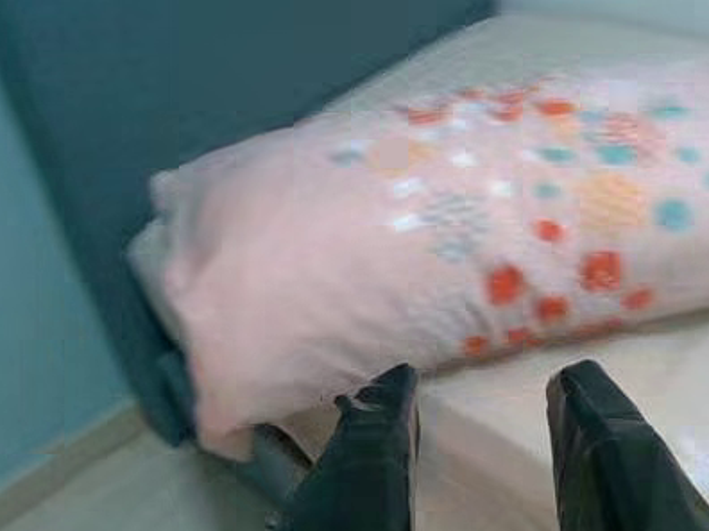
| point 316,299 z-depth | 535 mm. |
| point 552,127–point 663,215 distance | 122 mm. |
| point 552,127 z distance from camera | 602 mm. |
